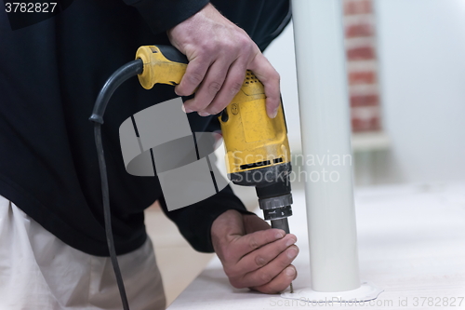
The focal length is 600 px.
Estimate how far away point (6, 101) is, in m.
0.911
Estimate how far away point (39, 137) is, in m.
0.930
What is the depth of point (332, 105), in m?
0.819
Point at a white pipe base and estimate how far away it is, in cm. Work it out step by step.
Pixel: (337, 296)
Endpoints: (282, 297), (382, 290)
Size in the image = √((382 − 282)² + (297 − 290)²) = 100 px
Actual size ≈ 13.7 cm
Depth = focal length × actual size / size in the image = 600 × 13.7 / 100 = 82.2 cm
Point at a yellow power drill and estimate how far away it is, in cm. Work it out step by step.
Pixel: (238, 133)
Endpoints: (106, 83), (288, 178)
Size in the image = √((288 − 106)² + (178 − 83)²) = 205 px
Actual size ≈ 29.3 cm
Depth = focal length × actual size / size in the image = 600 × 29.3 / 205 = 85.8 cm
